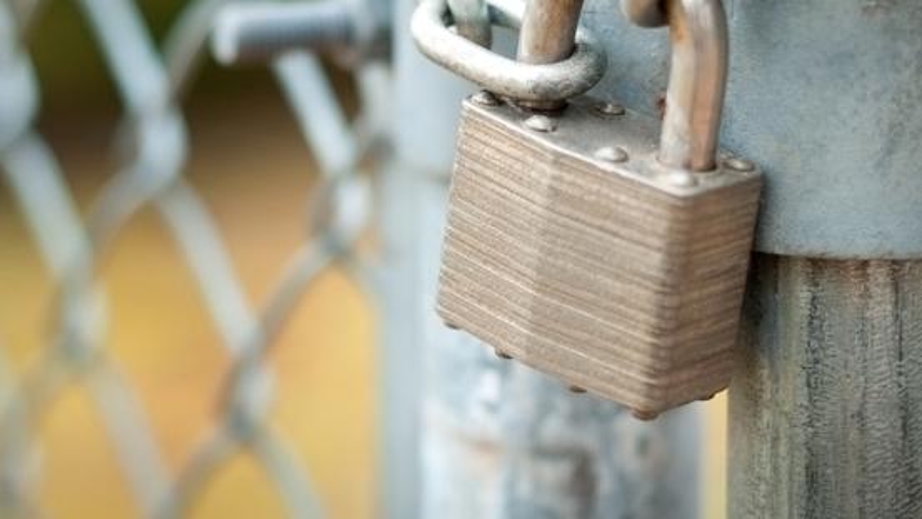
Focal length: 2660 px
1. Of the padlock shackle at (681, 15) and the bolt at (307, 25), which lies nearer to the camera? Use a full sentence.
Of the padlock shackle at (681, 15) and the bolt at (307, 25), the camera is closer to the padlock shackle.
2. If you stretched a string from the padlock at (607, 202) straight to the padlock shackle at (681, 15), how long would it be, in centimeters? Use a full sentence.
The straight-line distance between the padlock at (607, 202) and the padlock shackle at (681, 15) is 2.6 centimeters.
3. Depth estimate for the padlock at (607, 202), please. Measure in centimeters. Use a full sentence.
The padlock at (607, 202) is at a depth of 33.6 centimeters.
